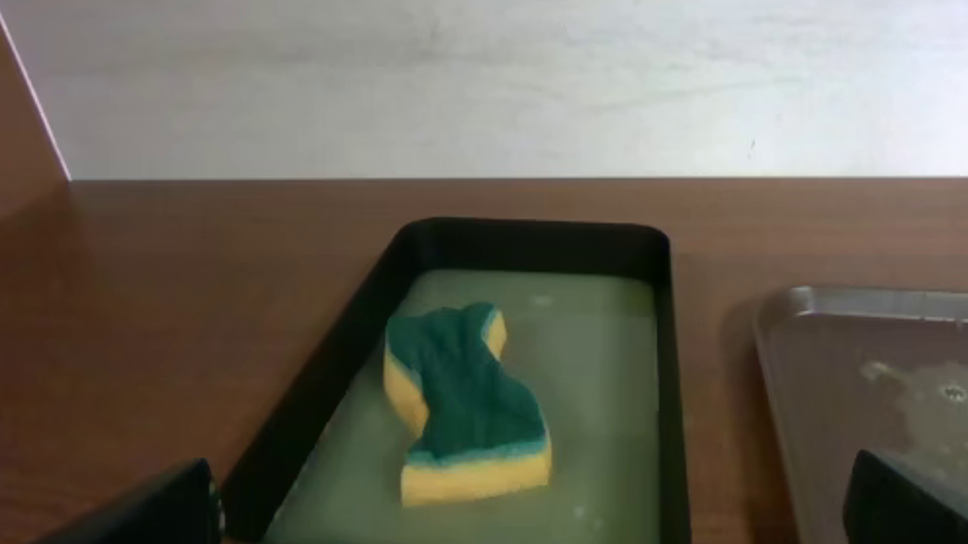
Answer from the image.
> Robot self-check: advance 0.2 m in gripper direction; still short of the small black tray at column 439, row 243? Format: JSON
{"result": true}
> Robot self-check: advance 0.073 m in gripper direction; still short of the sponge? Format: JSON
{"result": true}
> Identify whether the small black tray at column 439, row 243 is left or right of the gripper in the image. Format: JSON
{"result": "left"}
